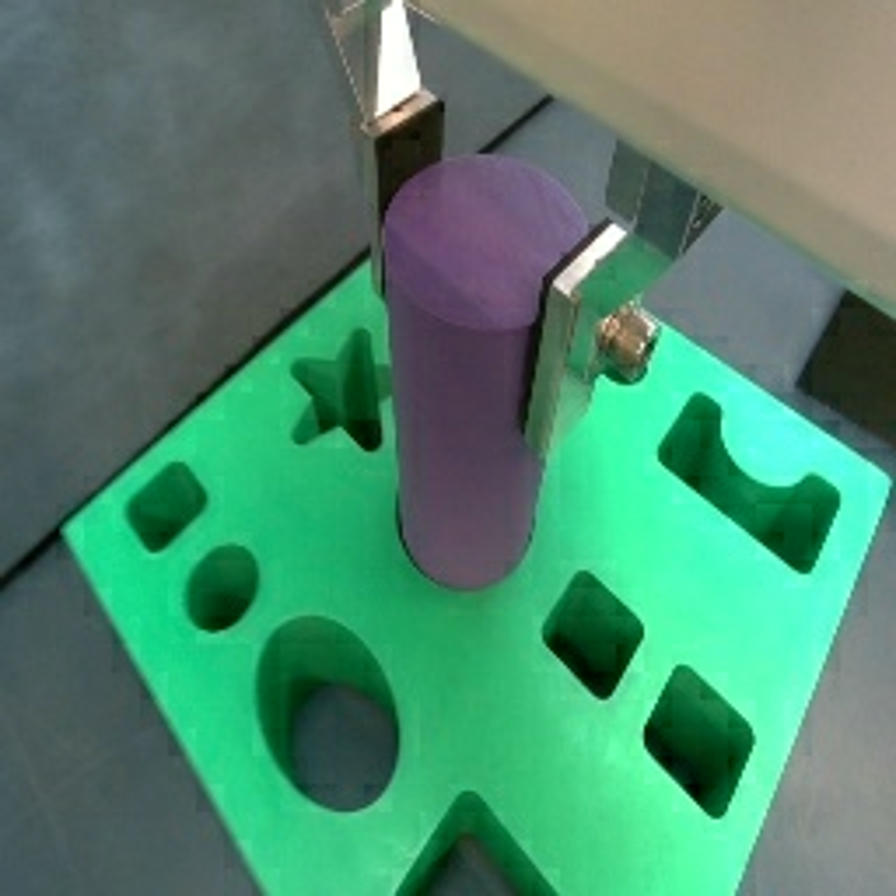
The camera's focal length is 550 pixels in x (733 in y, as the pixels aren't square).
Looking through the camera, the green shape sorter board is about 173 mm away.
